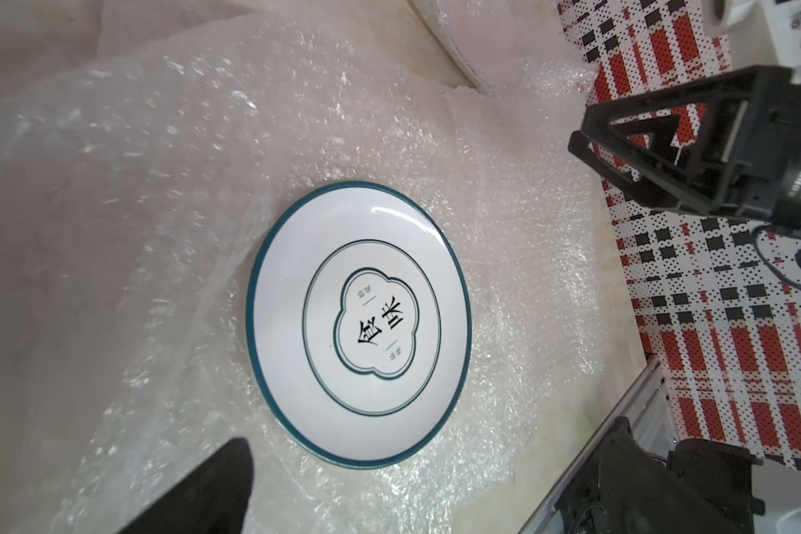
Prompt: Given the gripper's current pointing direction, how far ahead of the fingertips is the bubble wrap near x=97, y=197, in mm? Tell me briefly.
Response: Something like 109 mm.

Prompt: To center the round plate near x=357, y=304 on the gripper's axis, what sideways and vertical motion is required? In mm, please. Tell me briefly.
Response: Move 48 mm to the left and 62 mm down.

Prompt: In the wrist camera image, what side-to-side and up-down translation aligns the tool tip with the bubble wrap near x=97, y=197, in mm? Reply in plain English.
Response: 162 mm to the left and 30 mm up to line up with the bubble wrap near x=97, y=197.

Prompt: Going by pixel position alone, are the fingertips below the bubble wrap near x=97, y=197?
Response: Yes.

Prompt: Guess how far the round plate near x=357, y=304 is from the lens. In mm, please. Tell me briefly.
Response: I'd say 263 mm.

